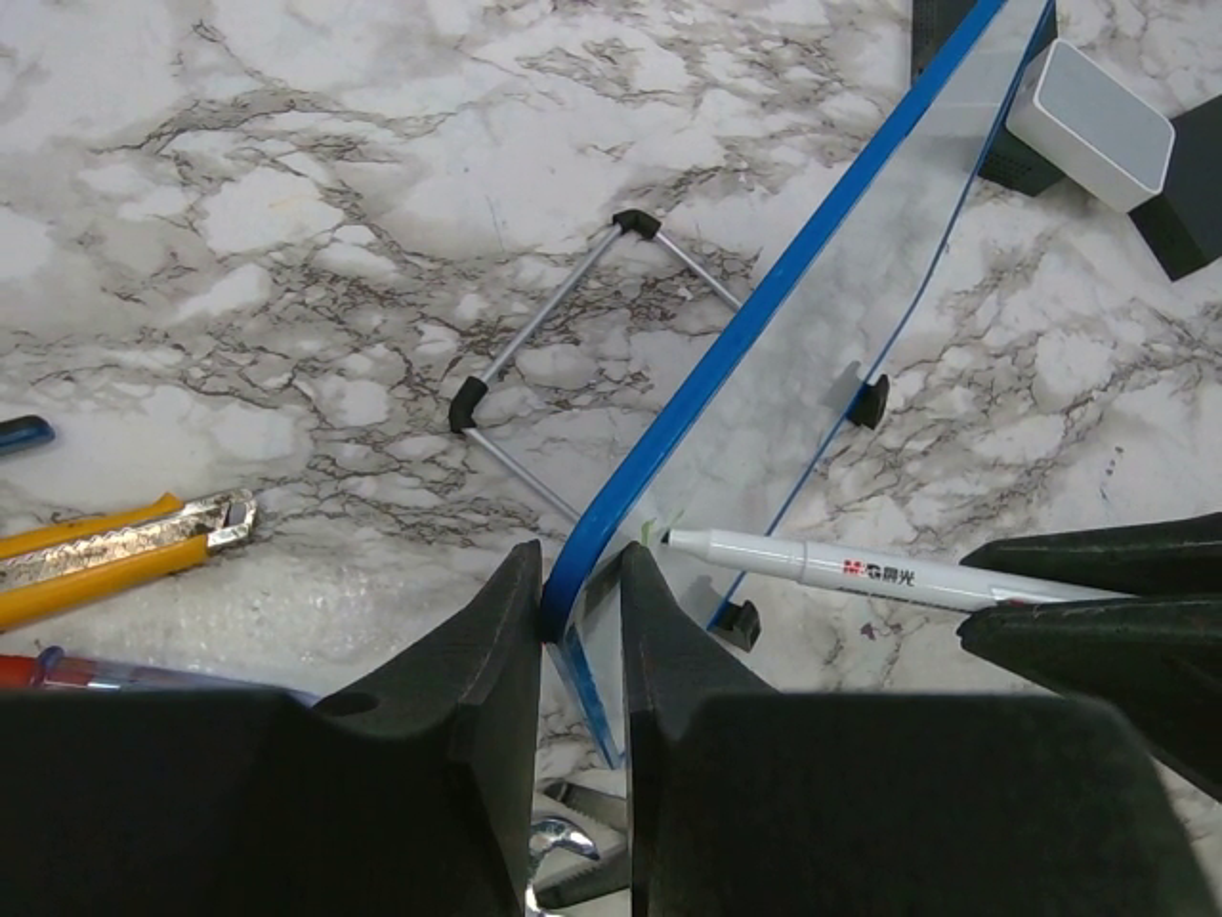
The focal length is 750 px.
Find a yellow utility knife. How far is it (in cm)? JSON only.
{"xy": [58, 568], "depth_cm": 26.6}
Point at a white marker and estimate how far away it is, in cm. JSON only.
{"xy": [816, 564], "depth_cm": 15.9}
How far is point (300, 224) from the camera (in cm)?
33.6
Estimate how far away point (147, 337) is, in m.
0.30
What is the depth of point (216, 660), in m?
0.28
